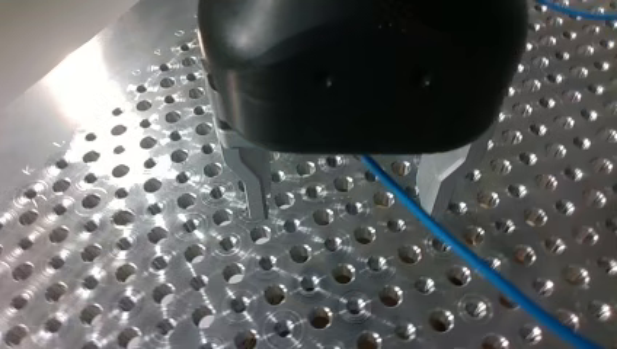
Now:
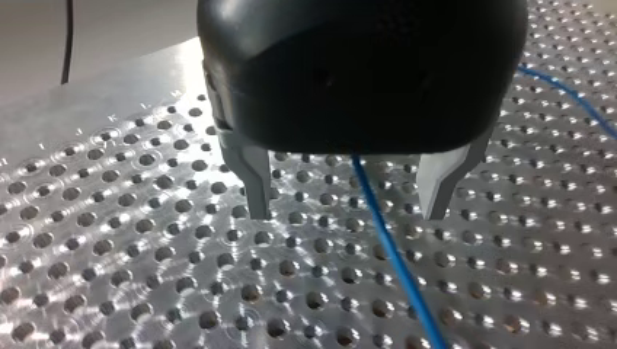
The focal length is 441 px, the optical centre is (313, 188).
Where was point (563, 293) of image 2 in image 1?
[560, 170]
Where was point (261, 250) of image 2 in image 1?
[264, 247]
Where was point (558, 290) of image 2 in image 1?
[554, 169]
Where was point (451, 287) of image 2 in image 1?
[462, 206]
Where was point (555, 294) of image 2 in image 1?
[553, 174]
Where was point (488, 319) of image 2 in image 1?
[508, 222]
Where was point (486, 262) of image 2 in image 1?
[482, 169]
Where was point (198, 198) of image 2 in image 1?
[170, 220]
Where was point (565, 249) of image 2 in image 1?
[543, 129]
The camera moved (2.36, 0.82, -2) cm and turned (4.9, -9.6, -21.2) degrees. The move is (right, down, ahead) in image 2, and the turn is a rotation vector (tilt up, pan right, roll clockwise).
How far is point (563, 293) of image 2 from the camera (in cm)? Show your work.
Same point in image 1: (560, 170)
Lens distortion: small
Without the rotation = (560, 170) rotated by (-4.9, 9.6, 21.2) degrees = (650, 324)
Shift in x = 650 - 563 = 87 px
Pixels from centre = 650 - 313 = 337 px
Depth = (focal length * move right - pixels from centre * move ahead) / shift = (441 * 2.36 - 337 * (-2)) / 87 = (1040.76 - (-674)) / 87 = 1714.76 / 87 = 19.7 cm
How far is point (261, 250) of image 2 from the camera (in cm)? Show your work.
Same point in image 1: (264, 247)
Lens distortion: small
Without the rotation = (264, 247) rotated by (-4.9, 9.6, 21.2) degrees = (311, 276)
Shift in x = 311 - 261 = 50 px
Pixels from centre = 311 - 313 = -2 px
Depth = (focal length * move right - pixels from centre * move ahead) / shift = (441 * 2.36 - (-2) * (-2)) / 50 = (1040.76 - 4) / 50 = 1036.76 / 50 = 20.7 cm
